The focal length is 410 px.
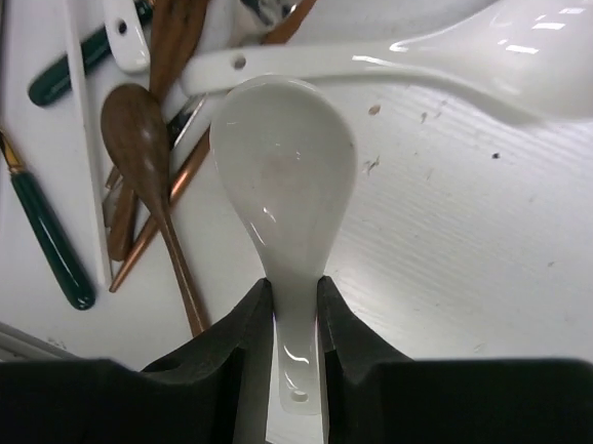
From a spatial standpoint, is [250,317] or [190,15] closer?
[250,317]

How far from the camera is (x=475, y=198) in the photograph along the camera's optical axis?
207mm

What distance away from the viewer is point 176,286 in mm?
235

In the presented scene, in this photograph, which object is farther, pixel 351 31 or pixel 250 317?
pixel 351 31

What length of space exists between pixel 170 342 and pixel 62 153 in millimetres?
124

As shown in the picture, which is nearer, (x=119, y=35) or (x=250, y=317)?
(x=250, y=317)

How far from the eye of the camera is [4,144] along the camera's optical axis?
0.736 feet

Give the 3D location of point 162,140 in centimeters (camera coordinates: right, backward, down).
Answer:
(-6.5, -20.0, -3.9)

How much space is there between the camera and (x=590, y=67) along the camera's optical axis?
7.37 inches

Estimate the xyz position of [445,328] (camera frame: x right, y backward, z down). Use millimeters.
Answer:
(84, -224, 60)

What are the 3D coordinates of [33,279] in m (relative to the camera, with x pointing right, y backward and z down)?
(-0.157, -0.244, 0.034)

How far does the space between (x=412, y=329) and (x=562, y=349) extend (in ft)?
0.279

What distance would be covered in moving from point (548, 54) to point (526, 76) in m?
0.013

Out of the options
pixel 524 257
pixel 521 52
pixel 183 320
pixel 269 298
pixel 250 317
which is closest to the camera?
pixel 250 317

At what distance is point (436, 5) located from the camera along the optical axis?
18.9cm

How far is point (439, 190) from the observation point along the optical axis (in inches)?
8.18

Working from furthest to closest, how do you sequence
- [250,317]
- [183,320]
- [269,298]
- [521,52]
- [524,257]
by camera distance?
[183,320], [524,257], [521,52], [269,298], [250,317]

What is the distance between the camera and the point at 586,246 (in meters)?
0.206

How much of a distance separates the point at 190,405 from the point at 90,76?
0.216 metres

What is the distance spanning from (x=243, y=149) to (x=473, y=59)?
0.416 ft

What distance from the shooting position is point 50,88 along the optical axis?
0.211 metres

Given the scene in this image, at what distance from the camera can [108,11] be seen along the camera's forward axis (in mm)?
195

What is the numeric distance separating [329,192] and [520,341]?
0.536ft
